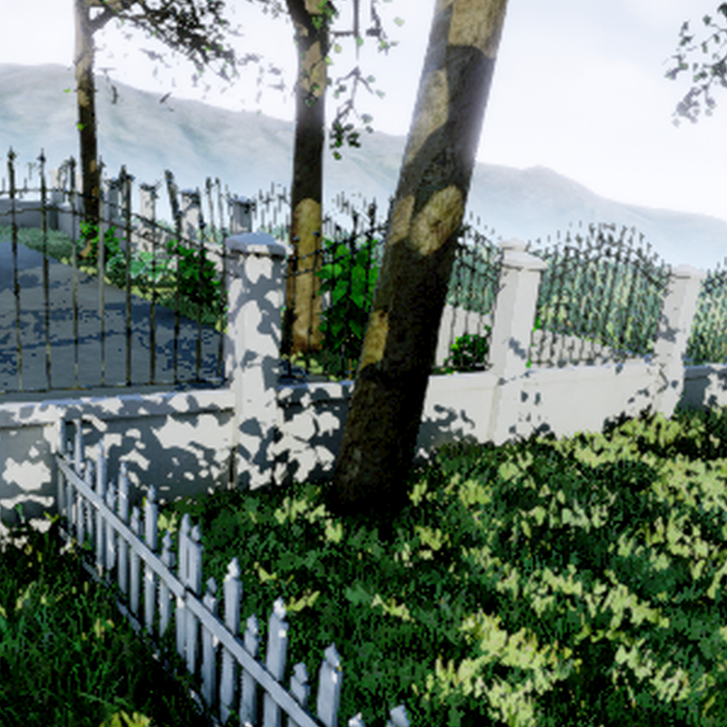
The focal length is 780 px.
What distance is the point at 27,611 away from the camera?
16.7 feet

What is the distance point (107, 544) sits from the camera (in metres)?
5.33

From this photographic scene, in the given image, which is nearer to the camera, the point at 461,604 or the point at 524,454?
the point at 461,604

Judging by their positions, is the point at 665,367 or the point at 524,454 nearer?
the point at 524,454

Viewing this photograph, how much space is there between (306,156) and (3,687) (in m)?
11.8

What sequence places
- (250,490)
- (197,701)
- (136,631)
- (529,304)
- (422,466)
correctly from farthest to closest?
(529,304) → (422,466) → (250,490) → (136,631) → (197,701)

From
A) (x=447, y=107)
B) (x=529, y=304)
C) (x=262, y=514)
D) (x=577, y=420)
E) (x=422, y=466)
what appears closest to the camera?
(x=447, y=107)

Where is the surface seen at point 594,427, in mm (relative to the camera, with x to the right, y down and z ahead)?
(3184, 919, 10324)

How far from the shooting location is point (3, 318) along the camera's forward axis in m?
15.6

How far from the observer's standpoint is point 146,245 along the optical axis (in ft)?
87.2

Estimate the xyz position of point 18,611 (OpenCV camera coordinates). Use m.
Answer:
(-2.23, 1.65, 5.09)

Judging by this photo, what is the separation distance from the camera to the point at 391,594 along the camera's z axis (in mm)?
5402

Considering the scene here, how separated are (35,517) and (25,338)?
28.4 feet

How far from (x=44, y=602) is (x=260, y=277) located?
310 centimetres

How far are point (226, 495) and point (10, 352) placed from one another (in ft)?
24.9

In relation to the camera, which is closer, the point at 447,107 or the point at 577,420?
the point at 447,107

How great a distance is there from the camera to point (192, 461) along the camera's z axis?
694cm

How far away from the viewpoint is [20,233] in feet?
106

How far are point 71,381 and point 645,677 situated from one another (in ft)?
30.9

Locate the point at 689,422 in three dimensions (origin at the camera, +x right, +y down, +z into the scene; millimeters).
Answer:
(4535, 860, 10382)

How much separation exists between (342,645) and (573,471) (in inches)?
170

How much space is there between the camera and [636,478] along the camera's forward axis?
8.14 m

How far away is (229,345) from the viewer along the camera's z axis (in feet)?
23.3
